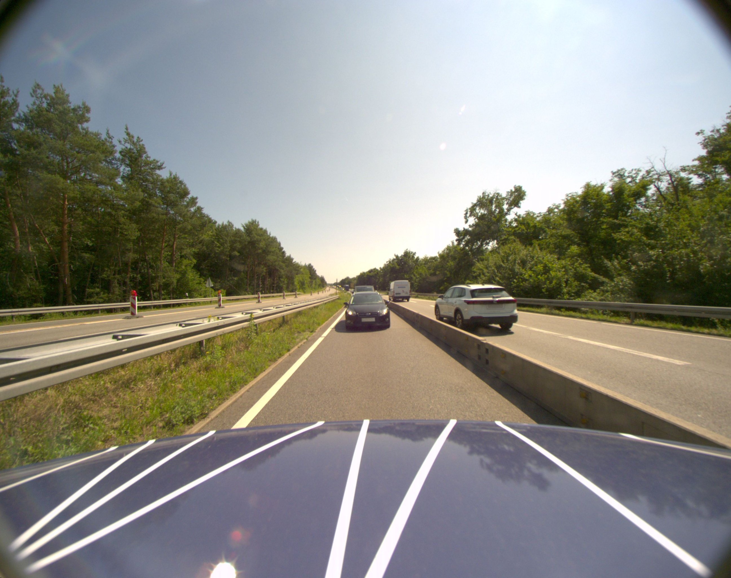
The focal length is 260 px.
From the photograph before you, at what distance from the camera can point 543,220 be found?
101ft

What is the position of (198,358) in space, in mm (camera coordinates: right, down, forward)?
(-3213, 1266, 4900)

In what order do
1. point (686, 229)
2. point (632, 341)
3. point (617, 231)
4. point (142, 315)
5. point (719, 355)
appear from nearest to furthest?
point (719, 355) → point (632, 341) → point (686, 229) → point (142, 315) → point (617, 231)

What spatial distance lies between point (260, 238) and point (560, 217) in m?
46.9

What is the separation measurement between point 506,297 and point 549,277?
15864 mm

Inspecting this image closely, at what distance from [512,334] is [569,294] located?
54.9ft

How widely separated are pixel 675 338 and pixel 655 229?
329 inches

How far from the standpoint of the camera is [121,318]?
15499 millimetres

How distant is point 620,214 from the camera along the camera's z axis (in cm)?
2463

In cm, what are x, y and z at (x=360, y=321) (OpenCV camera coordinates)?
(-24, 108, 946)

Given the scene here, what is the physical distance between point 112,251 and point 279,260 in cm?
3448

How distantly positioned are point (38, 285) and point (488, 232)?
5056 centimetres

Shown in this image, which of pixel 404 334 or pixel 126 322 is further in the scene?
pixel 126 322

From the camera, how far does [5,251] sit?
17.3 metres

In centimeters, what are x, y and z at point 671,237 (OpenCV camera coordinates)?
(1335, -237, 1124)

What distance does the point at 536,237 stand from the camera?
31.1 metres

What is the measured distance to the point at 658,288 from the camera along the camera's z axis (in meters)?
11.2

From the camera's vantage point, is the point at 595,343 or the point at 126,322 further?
the point at 126,322

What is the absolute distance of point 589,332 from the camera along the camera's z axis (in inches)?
347

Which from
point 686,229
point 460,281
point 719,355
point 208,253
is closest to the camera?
point 719,355

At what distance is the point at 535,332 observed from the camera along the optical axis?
6.01 metres

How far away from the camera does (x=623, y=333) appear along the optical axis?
859 cm

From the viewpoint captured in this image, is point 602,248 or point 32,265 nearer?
point 32,265
